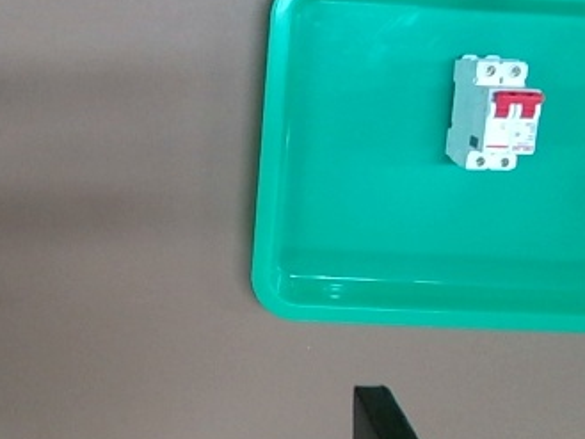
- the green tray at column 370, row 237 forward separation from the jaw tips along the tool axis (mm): 371
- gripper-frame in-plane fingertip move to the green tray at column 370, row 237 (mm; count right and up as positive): 151, -52
